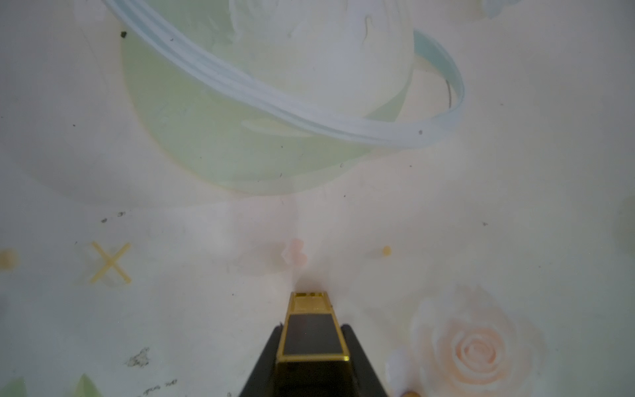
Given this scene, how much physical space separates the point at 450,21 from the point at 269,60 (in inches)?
5.05

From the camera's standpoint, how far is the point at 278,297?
14.3 cm

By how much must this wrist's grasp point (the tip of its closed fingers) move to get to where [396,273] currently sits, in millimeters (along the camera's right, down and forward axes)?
(55, -10, 51)

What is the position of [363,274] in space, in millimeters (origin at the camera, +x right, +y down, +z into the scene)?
(34, 41, 146)

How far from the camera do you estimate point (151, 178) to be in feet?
0.47

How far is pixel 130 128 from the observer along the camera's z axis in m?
0.14

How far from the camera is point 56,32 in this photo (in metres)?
0.14

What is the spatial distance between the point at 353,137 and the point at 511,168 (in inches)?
4.37

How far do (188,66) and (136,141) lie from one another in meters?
0.06

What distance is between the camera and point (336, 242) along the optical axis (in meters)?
0.15

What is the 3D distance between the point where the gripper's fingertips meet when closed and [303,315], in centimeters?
1.0

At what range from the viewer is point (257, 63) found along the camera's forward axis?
0.15 m

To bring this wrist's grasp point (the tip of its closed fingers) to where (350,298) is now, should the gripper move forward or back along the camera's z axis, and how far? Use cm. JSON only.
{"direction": "forward", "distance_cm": 4.9}

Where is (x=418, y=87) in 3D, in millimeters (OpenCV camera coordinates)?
(73, -77, 152)

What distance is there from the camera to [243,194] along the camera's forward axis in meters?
0.14

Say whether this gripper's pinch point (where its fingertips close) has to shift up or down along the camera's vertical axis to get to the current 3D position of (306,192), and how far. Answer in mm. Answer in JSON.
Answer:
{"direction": "up", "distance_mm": 60}

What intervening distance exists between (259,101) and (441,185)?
13.3 centimetres

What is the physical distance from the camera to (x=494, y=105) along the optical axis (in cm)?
15.4

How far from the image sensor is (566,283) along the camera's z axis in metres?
0.15

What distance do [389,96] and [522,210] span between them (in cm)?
11.6

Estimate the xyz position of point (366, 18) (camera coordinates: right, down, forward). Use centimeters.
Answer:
(3.8, -12.1, 15.2)

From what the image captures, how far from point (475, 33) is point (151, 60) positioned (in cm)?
22.1
